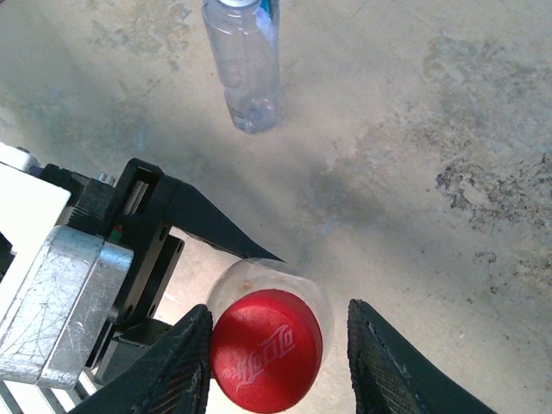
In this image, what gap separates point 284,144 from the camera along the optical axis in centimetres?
37.0

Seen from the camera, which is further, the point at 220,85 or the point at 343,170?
the point at 220,85

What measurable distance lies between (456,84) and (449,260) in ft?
0.668

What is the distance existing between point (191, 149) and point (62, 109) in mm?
164

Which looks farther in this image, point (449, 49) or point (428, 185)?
point (449, 49)

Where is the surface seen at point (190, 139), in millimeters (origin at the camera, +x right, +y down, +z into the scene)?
(-95, -73, 375)

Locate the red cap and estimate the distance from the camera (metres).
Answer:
(266,352), 0.087 metres

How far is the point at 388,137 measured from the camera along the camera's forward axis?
0.369 m

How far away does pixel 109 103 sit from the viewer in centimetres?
39.0

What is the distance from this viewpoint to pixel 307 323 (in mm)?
88

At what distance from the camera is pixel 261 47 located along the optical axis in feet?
0.825

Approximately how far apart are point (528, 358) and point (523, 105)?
265 millimetres

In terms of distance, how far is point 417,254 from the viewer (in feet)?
1.102

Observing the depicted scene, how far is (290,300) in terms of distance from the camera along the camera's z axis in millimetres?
93

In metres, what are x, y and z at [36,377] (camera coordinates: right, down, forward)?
(-0.070, 0.050, 0.098)

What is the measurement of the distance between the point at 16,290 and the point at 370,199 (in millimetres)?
310

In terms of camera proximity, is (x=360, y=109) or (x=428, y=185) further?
(x=360, y=109)

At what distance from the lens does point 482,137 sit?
14.43 inches
